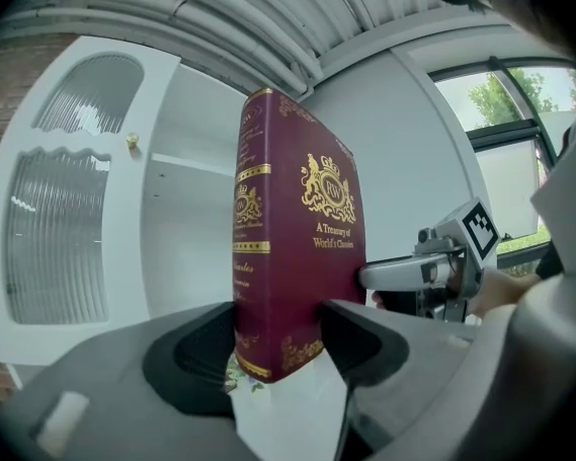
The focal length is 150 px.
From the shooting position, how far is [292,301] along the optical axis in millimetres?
81

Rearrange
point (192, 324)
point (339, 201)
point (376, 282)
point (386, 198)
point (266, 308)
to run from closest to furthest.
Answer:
point (192, 324) < point (266, 308) < point (339, 201) < point (376, 282) < point (386, 198)

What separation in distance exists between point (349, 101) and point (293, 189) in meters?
1.283

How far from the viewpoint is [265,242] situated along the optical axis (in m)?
0.076

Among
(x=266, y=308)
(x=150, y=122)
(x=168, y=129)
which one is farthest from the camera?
(x=168, y=129)

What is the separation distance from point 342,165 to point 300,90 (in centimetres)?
120.7

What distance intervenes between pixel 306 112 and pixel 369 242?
0.904 metres

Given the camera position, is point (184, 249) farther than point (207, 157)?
No

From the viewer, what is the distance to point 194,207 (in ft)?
1.504

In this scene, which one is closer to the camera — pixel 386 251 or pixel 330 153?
pixel 330 153

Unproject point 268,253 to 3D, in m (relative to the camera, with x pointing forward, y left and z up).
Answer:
(0.076, 0.010, -0.012)

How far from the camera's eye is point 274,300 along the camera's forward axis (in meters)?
0.074

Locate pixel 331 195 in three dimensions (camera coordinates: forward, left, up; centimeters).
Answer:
(11.2, -3.3, 2.7)

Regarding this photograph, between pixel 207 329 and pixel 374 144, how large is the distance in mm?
1119

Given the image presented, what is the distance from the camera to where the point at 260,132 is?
0.084 metres

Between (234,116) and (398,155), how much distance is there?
889 mm

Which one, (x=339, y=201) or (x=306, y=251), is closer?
(x=306, y=251)

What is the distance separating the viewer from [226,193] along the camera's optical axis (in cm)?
41.6

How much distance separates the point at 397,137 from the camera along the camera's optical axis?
2.387ft

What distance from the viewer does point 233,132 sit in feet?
1.748

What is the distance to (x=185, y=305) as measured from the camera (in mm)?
389

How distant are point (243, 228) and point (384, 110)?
1209mm

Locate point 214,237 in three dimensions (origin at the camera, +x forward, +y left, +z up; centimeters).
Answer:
(50.2, 26.0, -2.6)
